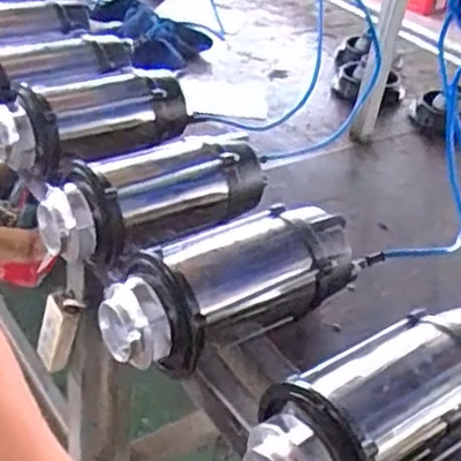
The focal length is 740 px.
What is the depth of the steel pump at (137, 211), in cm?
98.0
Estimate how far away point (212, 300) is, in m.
0.795
